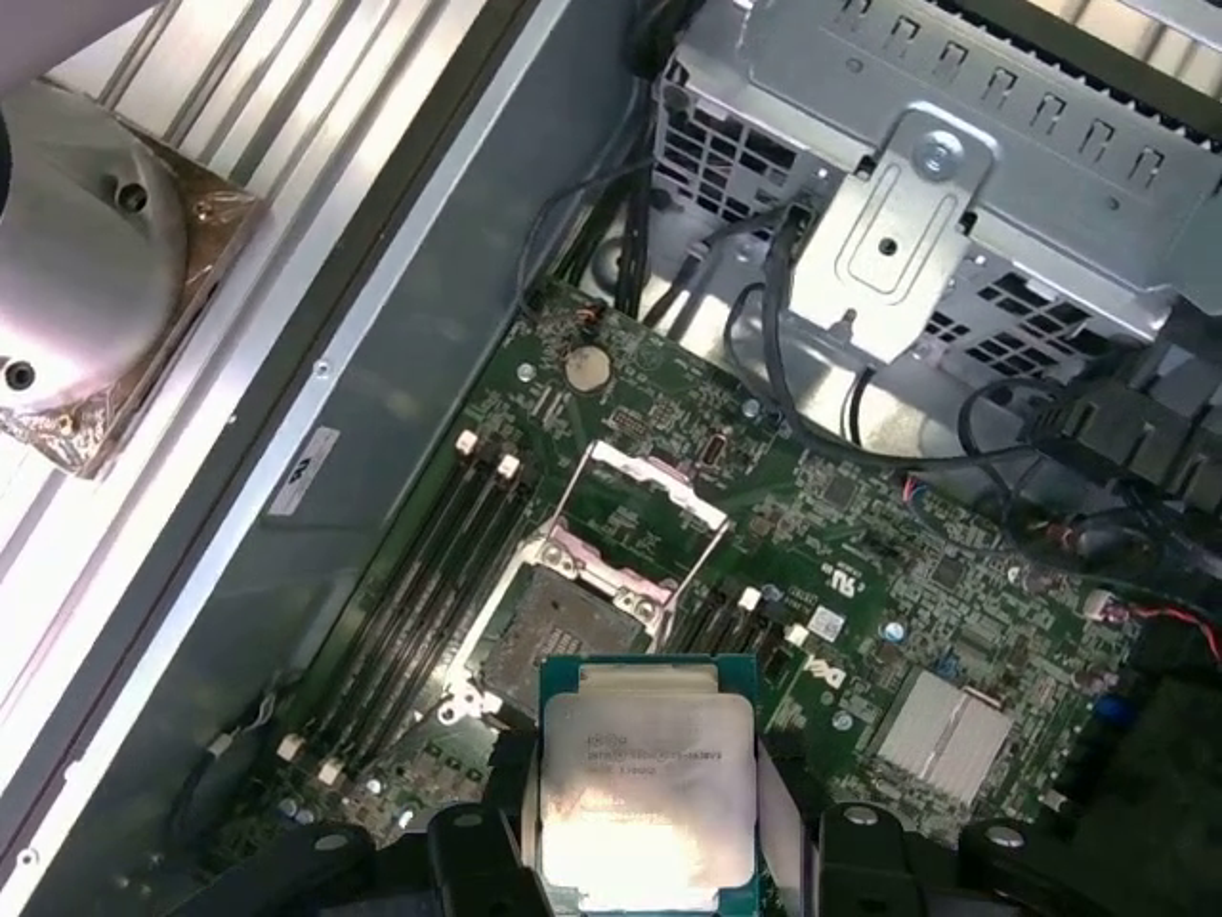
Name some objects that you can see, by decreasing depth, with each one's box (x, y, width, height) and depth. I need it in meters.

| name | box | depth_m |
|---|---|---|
| black cable | [554, 178, 76, 107] | 0.356 |
| black cable | [642, 203, 150, 126] | 0.355 |
| black cable | [666, 248, 54, 94] | 0.353 |
| black cable | [613, 92, 42, 225] | 0.350 |
| black cable | [846, 367, 30, 82] | 0.338 |
| black cable | [1002, 458, 216, 165] | 0.323 |
| black cable | [514, 159, 139, 154] | 0.321 |
| black cable | [957, 378, 105, 121] | 0.321 |
| green motherboard | [214, 287, 914, 577] | 0.319 |
| black cable | [164, 678, 132, 174] | 0.281 |
| black cable | [762, 214, 269, 256] | 0.266 |
| black cable | [1117, 481, 105, 100] | 0.256 |
| metal drive bracket | [792, 109, 203, 254] | 0.256 |

